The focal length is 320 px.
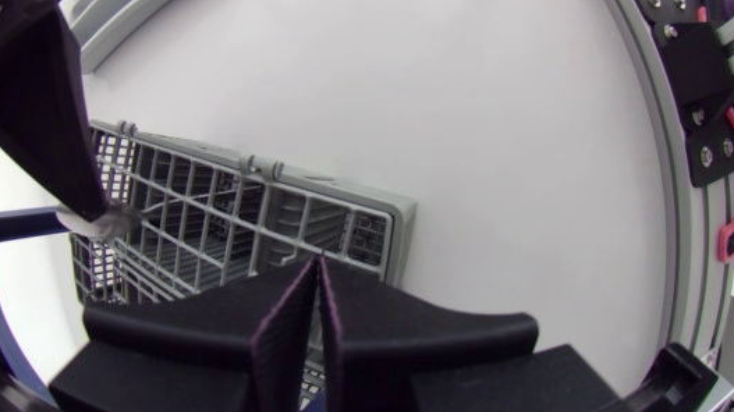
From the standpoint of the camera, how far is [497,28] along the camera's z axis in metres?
0.197

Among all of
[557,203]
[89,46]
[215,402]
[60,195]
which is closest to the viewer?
[215,402]

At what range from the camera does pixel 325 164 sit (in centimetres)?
23.5

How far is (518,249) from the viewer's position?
206 millimetres

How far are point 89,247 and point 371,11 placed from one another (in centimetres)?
27.6

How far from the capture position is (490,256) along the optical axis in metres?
0.210

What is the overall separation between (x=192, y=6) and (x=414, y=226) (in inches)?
12.90

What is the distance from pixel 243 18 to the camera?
0.806ft

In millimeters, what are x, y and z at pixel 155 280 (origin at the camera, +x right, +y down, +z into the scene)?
(-106, 41, 132)

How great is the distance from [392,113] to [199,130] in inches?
7.13

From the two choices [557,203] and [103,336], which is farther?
[557,203]

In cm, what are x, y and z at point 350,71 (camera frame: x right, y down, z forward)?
(-1.1, -10.2, 22.5)

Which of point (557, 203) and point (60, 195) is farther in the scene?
point (557, 203)

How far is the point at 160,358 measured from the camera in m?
0.036

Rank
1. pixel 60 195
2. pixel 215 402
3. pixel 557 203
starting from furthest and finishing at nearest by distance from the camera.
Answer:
pixel 557 203
pixel 60 195
pixel 215 402

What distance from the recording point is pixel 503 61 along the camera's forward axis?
0.198 metres

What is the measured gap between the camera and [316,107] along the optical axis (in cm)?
23.3

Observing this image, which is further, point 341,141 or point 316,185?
point 341,141

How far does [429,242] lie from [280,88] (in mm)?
169

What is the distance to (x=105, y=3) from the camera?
258 mm

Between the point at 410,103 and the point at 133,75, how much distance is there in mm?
339

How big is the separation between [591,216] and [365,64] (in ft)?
0.675

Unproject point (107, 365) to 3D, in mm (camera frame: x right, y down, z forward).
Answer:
(-37, 26, 31)
